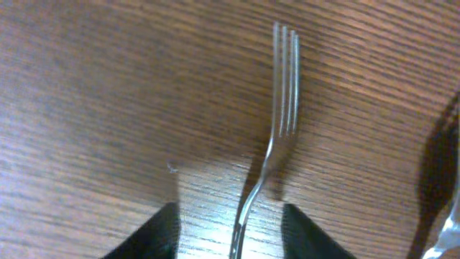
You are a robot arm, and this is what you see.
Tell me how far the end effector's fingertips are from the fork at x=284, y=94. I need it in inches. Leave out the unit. 2.1
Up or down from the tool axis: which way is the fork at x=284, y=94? up
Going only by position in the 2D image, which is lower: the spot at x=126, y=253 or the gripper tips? the spot at x=126, y=253
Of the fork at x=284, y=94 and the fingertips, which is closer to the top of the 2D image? the fork at x=284, y=94
